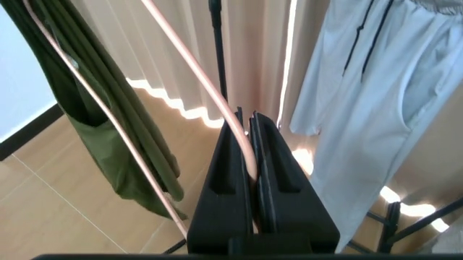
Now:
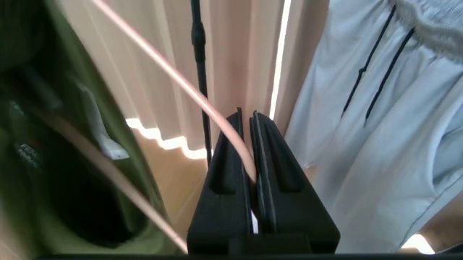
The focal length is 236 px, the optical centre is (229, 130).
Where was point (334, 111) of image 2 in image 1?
[337, 71]
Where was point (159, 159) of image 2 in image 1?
[181, 127]
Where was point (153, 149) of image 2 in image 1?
[176, 118]
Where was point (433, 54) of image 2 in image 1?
[415, 5]
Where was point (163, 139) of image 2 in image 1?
[186, 109]
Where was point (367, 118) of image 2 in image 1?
[363, 73]
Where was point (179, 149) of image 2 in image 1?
[200, 118]
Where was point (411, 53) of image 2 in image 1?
[398, 7]
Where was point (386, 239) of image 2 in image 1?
[373, 179]
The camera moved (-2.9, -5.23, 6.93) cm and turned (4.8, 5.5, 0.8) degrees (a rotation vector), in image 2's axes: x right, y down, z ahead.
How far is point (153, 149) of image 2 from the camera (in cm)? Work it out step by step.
Same point in image 1: (176, 118)
Lens distortion: small
With the camera's turn undone = (176, 118) rotated by (-4.8, -5.5, -0.8) degrees = (152, 139)
Shift in y = 139 - 149 = -10 px
Pixels from centre = 139 - 130 = 9 px
Depth = (focal length · move down - pixels from centre · move ahead) / shift = (236 · (-5.23) - 9 · 6.93) / (-10) = (-1234.28 - 62.37) / (-10) = -1296.65 / (-10) = 129.7 cm
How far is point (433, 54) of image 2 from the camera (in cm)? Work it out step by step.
Same point in image 1: (415, 5)
Lens distortion: small
With the camera's turn undone = (415, 5) rotated by (-4.8, -5.5, -0.8) degrees = (373, 34)
Shift in x = 373 - 433 = -60 px
Pixels from centre = 373 - 229 = 144 px
Depth = (focal length · move right - pixels from centre · move ahead) / shift = (236 · (-2.9) - 144 · 6.93) / (-60) = (-684.4 - 997.92) / (-60) = -1682.32 / (-60) = 28.0 cm
